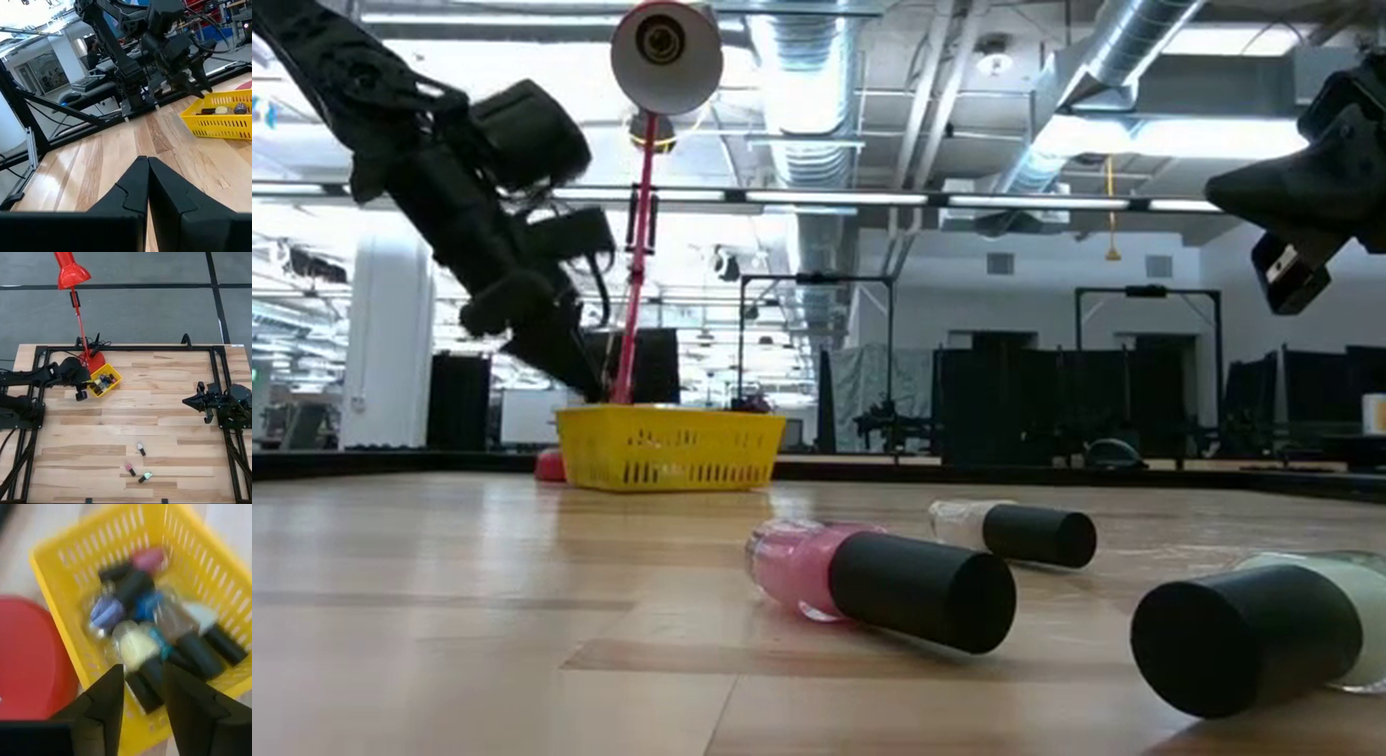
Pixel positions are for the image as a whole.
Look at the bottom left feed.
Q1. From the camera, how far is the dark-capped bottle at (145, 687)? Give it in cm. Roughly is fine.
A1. 15 cm.

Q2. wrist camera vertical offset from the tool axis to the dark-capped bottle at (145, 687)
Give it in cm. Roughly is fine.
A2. Down 3 cm.

